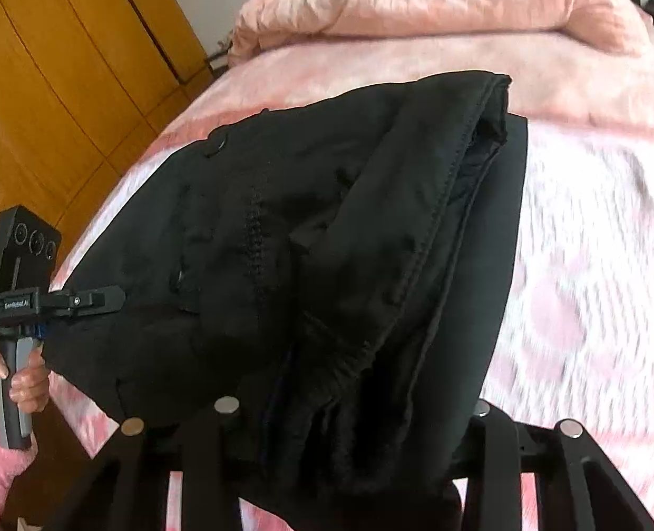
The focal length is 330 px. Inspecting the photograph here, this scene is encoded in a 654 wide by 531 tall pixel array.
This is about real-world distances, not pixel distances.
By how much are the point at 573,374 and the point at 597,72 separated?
0.578m

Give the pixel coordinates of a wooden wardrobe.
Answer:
[35,53]

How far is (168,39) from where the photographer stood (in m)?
1.633

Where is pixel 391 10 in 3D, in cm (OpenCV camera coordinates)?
(14.1, -62.2, 59.4)

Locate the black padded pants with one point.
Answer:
(351,238)

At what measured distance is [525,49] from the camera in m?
0.468

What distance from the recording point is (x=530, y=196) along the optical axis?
0.914 feet

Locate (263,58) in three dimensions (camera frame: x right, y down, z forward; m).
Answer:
(-0.239, -0.730, 0.963)

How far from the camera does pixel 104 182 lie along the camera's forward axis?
1.586 metres

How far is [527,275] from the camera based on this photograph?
9.46 inches

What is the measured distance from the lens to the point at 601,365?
0.172 m

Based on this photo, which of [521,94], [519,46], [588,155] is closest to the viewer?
[588,155]

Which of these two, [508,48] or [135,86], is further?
[135,86]

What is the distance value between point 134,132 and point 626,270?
2.271m

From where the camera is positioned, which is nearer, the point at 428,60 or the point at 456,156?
the point at 456,156

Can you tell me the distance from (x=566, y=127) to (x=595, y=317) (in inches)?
10.97

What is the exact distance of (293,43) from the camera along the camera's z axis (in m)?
0.944

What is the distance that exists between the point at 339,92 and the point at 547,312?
0.532 meters

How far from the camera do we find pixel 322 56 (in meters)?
0.743
